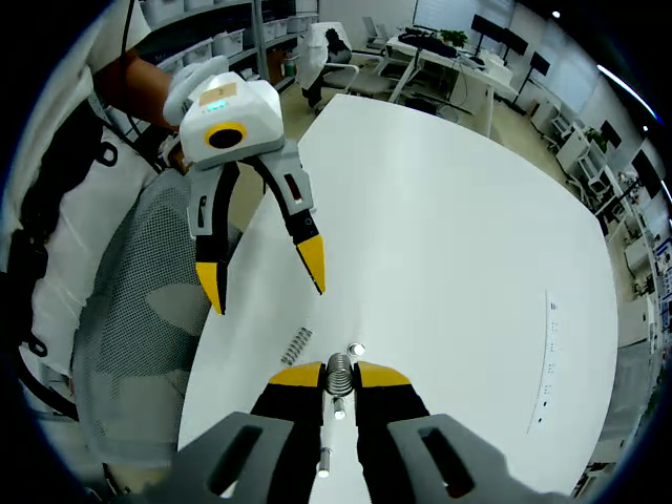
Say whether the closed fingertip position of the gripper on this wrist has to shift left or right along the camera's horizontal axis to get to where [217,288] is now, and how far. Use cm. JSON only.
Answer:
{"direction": "left", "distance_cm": 10.7}

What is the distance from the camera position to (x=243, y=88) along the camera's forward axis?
9.6 centimetres

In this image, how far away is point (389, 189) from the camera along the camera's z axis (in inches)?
14.55

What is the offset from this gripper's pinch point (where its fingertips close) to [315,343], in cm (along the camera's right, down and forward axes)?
(-3.5, 4.4, 13.9)

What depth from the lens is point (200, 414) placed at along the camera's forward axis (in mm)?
208

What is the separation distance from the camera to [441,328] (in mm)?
276

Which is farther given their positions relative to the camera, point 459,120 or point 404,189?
point 459,120

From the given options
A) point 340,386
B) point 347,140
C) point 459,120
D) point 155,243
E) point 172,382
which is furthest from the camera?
point 459,120

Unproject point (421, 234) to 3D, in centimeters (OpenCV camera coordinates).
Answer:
(12.9, -4.1, 33.5)

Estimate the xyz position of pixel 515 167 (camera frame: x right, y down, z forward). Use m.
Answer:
(0.503, -0.267, 0.447)

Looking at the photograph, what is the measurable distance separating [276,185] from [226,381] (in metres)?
0.254

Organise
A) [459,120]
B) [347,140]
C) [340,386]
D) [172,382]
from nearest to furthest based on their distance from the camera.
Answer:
[340,386] < [172,382] < [347,140] < [459,120]

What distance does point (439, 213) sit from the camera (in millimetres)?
355

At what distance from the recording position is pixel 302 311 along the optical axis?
0.281 meters

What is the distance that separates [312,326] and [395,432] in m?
0.233

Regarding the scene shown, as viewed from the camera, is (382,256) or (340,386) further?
(382,256)

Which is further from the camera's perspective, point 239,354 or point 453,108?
point 453,108

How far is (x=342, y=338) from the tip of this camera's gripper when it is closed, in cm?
14.8

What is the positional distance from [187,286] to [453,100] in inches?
114.67

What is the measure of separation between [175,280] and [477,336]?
45.6 cm

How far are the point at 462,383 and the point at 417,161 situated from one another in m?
0.415

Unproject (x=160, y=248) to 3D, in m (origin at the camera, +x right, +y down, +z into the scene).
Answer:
(-0.248, -0.016, 0.230)

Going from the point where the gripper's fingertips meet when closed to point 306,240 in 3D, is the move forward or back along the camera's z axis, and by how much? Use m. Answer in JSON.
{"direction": "forward", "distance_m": 0.053}

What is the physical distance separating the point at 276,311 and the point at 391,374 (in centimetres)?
21.8

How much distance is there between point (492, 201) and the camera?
38.0 cm

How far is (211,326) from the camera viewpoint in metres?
0.264

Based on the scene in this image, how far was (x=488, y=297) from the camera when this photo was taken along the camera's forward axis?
0.970 feet
